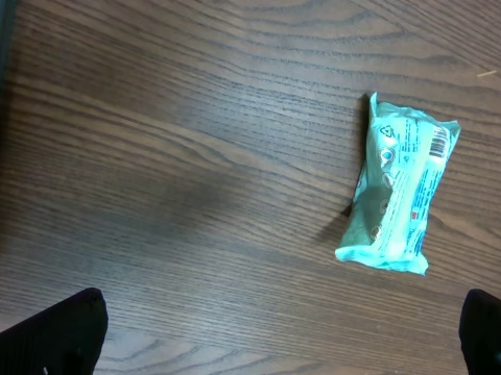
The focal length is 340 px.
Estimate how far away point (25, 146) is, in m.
0.21
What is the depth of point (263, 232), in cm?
26.1
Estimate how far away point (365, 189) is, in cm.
26.2
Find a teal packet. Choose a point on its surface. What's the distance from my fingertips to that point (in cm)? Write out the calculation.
Where the fingertips would meet: at (274, 308), depth ≈ 9.5 cm
Teal packet: at (412, 140), depth ≈ 24.0 cm
Forward = object depth - fingertip depth = 24.0 - 9.5 = 14.5 cm
Right of the fingertips ≈ 9.7 cm
Down from the fingertips ≈ -6.8 cm
Straight-line distance = sqrt(forward^2 + right^2 + down^2) = sqrt(14.5^2 + 9.7^2 + (-6.8)^2) = 18.7 cm
